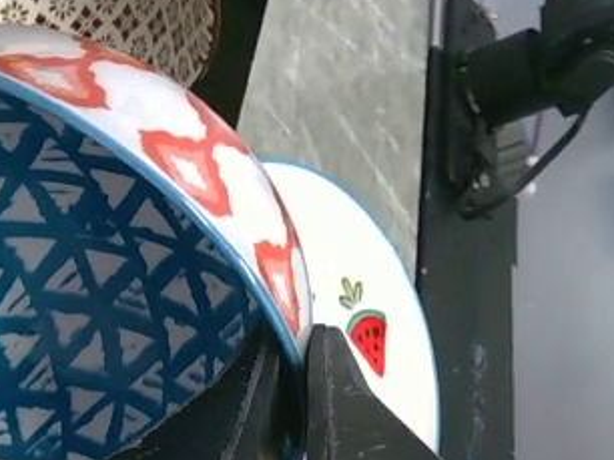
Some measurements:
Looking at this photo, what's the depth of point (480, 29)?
656 millimeters

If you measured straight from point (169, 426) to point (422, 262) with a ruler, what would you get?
422 millimeters

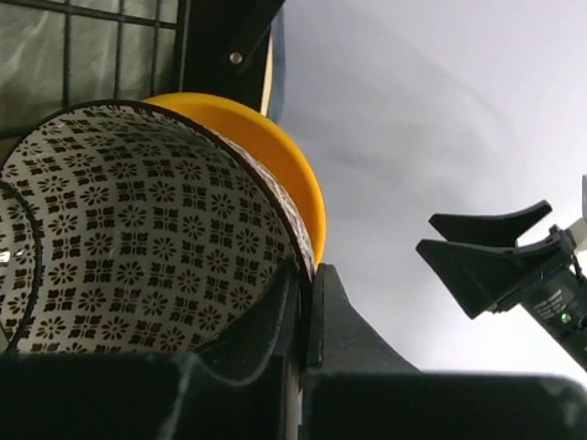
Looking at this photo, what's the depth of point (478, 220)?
494 millimeters

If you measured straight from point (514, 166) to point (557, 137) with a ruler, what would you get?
67 millimeters

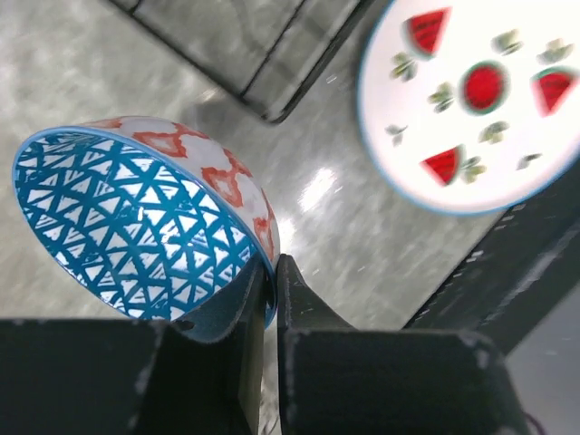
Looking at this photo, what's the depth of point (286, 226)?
326 millimeters

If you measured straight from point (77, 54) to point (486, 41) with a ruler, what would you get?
317 millimeters

